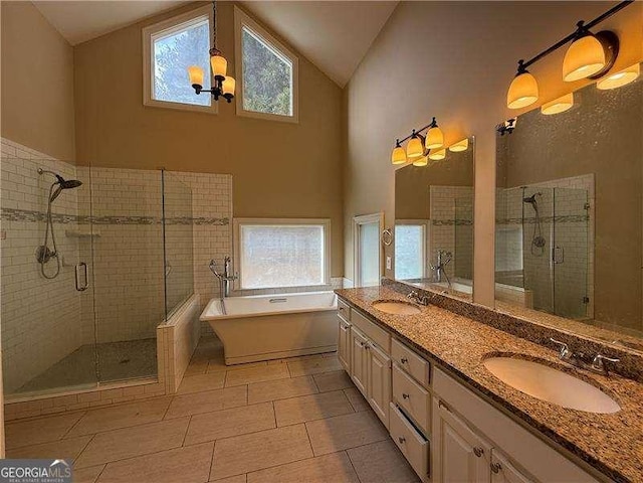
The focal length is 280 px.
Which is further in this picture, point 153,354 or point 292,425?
point 153,354

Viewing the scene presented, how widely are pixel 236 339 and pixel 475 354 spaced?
2477 mm

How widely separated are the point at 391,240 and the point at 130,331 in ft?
11.1

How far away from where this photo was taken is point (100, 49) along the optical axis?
11.5 feet

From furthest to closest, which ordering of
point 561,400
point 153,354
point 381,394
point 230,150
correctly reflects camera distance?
point 230,150
point 153,354
point 381,394
point 561,400

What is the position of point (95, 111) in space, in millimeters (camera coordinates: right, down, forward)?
(-2847, -1642, 3496)

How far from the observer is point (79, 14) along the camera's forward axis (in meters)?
3.07

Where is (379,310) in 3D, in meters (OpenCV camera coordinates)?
(0.45, 0.54, 2.17)

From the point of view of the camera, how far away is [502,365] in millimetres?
1366

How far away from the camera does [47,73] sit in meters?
2.96

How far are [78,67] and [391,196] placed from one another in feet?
13.6

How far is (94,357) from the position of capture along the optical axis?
2.95 meters

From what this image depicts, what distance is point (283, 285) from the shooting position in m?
4.23

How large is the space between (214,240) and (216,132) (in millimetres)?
1528

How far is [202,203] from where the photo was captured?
3867 mm

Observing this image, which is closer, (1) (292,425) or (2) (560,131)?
(2) (560,131)

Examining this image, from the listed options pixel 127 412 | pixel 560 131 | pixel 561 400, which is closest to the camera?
pixel 561 400

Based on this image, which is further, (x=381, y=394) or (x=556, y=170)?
(x=381, y=394)

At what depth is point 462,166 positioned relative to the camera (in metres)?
2.08

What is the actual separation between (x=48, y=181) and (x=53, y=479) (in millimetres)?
2806

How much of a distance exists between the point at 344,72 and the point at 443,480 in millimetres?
4505

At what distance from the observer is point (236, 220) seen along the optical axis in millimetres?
3979

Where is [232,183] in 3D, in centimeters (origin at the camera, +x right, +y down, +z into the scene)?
(-127, -83, 397)
